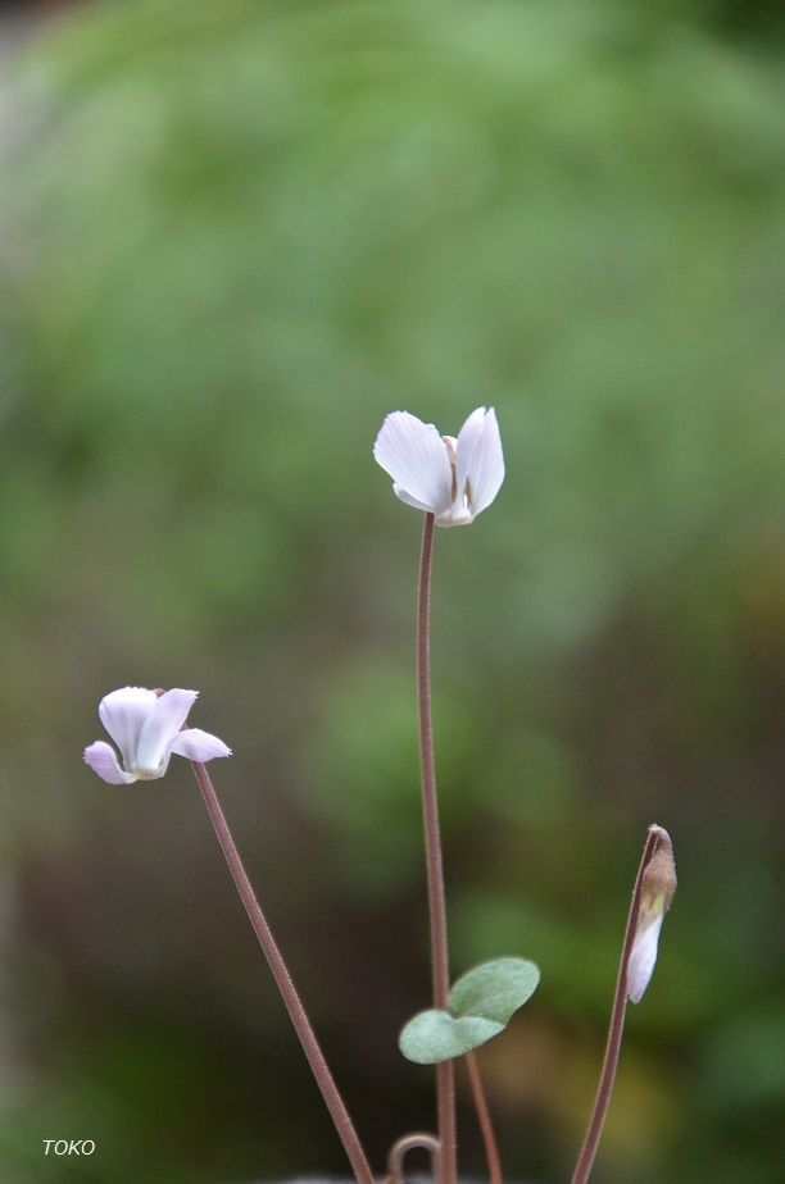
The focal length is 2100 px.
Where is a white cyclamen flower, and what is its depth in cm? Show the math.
Location: (148, 734)
Edge pixels: (85, 748), (216, 736)
Size in pixels = sqrt((216 - 85)^2 + (748 - 736)^2) = 132 px
True size: about 1.4 cm
Depth = focal length * true size / size in pixels = 2100 * 1.4 / 132 = 22.3 cm
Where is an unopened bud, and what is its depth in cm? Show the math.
Location: (650, 914)
Edge pixels: (634, 1002), (667, 832)
Size in pixels = sqrt((667 - 634)^2 + (1002 - 832)^2) = 173 px
True size: about 1.8 cm
Depth = focal length * true size / size in pixels = 2100 * 1.8 / 173 = 21.8 cm
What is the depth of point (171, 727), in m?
0.22
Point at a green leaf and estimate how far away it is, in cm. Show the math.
Location: (471, 1011)
Edge pixels: (407, 1057), (534, 965)
Size in pixels = sqrt((534 - 407)^2 + (1057 - 965)^2) = 157 px
True size: about 1.7 cm
Depth = focal length * true size / size in pixels = 2100 * 1.7 / 157 = 22.7 cm
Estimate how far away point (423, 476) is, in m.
0.22
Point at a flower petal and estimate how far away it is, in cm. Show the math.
Location: (480, 459)
Edge pixels: (479, 513), (480, 408)
Size in pixels = sqrt((480 - 479)^2 + (513 - 408)^2) = 105 px
True size: about 1.1 cm
Depth = focal length * true size / size in pixels = 2100 * 1.1 / 105 = 22.0 cm
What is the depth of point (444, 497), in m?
0.22
